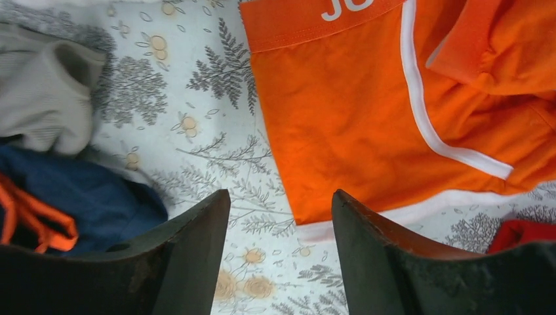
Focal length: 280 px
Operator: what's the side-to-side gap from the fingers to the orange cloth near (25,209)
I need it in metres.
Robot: About 0.192 metres to the left.
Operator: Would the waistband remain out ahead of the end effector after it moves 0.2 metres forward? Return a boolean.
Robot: False
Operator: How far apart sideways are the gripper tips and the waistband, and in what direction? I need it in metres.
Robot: Roughly 0.003 metres to the right for the waistband.
